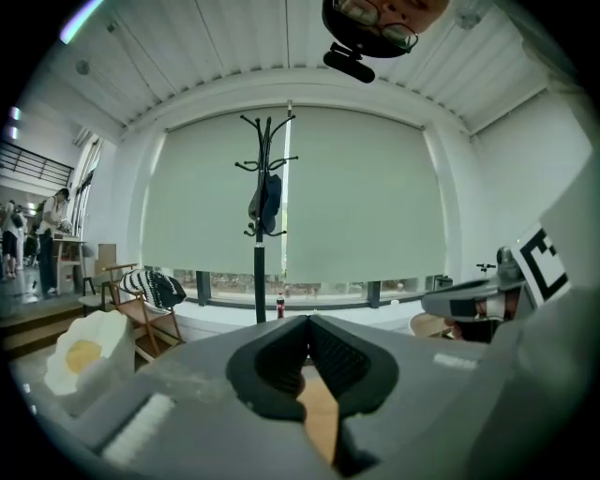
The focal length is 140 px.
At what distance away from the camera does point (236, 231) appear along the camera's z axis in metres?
1.127

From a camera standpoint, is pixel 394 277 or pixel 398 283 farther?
pixel 398 283

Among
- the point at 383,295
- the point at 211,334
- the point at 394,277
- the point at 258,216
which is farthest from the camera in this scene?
the point at 383,295

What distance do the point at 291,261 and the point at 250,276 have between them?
0.451 metres

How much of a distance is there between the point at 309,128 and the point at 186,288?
2094 millimetres

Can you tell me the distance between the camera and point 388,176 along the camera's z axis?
1.185m

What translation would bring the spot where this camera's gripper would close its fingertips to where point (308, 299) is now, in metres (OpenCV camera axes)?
(0.024, 0.470, 1.183)

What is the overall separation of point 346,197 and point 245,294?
1304 mm

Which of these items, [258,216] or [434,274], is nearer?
[258,216]

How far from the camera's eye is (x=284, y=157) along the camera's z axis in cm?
116.0

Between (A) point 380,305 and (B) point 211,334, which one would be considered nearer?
(B) point 211,334

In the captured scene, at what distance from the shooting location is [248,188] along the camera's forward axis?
44.82 inches

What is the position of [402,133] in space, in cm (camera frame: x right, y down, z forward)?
(113.9, -130.6, 121.5)

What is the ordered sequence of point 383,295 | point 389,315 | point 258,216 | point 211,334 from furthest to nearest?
point 383,295 > point 389,315 > point 211,334 > point 258,216

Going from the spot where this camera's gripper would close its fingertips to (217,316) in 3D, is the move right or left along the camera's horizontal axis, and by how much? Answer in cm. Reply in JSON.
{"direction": "left", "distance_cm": 73.9}

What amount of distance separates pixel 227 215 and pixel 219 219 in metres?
0.082

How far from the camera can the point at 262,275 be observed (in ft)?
2.054

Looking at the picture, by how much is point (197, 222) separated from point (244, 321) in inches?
38.03

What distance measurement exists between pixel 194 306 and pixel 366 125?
2550 millimetres

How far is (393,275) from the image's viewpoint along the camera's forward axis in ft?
3.824

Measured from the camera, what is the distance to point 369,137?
1.194 m

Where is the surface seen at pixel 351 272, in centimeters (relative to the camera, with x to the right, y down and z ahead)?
(38.3, 23.5, 115.1)

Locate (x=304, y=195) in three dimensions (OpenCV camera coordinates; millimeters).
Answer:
(-11, -413, 1155)

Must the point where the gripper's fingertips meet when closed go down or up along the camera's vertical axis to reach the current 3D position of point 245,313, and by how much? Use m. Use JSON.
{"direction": "down", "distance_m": 0.542}

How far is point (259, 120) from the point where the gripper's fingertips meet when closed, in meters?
0.690

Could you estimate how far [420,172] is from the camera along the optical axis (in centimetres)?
120.3

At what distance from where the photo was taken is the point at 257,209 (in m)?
0.619
